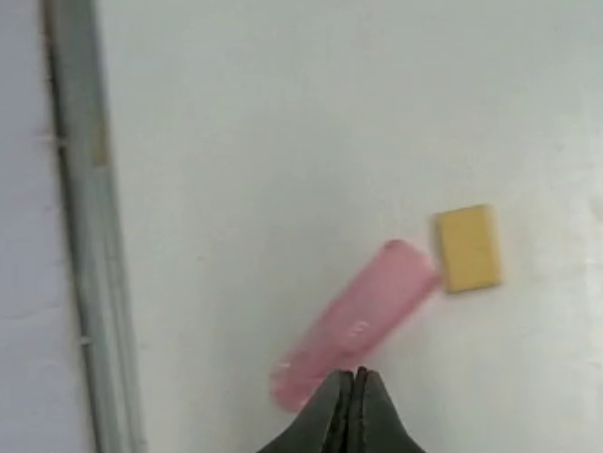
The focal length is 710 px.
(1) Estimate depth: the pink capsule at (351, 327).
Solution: 286 mm
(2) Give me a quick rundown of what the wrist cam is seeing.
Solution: A pale, flat surface with a pink, rounded elongated object lying diagonally and a small yellow-tan rectangular block near its upper end. Dark gripper tips poke in at the bottom edge, and a grey metallic-looking strip runs down the left side. The image is fairly blurry.
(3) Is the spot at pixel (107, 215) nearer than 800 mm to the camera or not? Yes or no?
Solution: yes
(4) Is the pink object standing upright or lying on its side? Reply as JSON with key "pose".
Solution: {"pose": "lying on its side"}
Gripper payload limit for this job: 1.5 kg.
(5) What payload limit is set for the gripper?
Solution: The gripper payload limit is 1.5 kg.
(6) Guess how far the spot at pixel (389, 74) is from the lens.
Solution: 308 mm
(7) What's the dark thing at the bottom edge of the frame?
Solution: It's the tips of the gripper's fingers.
